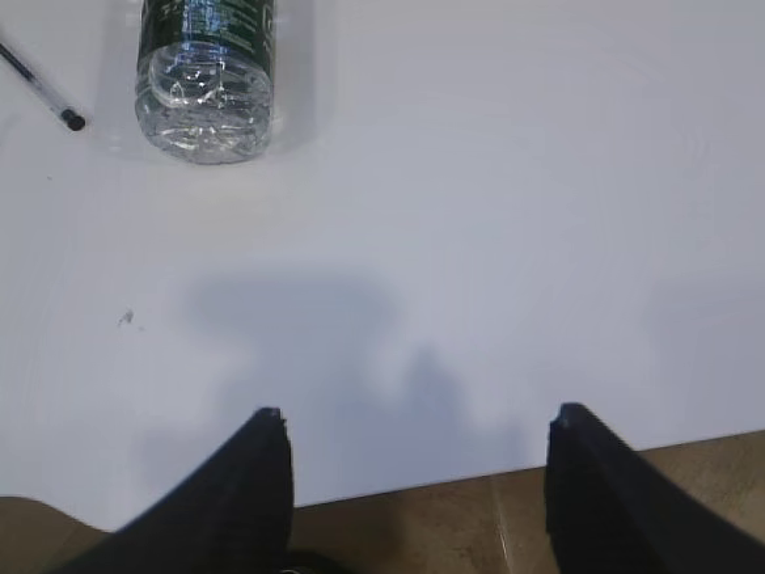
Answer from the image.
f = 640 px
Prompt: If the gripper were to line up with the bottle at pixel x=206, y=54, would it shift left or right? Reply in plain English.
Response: Relative to the end effector, the bottle at pixel x=206, y=54 falls on the left.

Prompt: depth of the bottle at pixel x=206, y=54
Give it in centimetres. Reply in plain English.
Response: The photo places the bottle at pixel x=206, y=54 at a depth of 28.5 cm.

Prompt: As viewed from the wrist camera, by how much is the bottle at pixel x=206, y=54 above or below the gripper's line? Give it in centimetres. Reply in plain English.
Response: In the gripper frame, the bottle at pixel x=206, y=54's up/down displacement from the approach line is 5.0 cm up.

